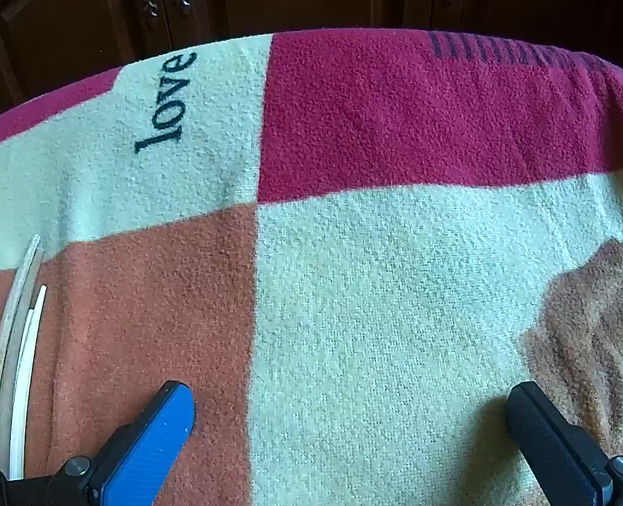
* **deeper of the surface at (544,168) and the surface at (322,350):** The surface at (544,168)
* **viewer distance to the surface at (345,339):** 5 inches
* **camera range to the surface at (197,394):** 4 inches
